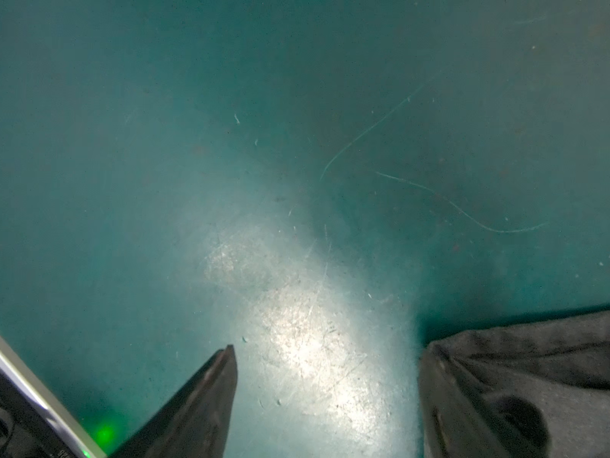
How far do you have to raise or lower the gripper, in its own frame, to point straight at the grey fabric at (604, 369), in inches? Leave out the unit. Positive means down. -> 2.2
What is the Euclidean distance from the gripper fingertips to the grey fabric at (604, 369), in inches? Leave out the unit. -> 7.1
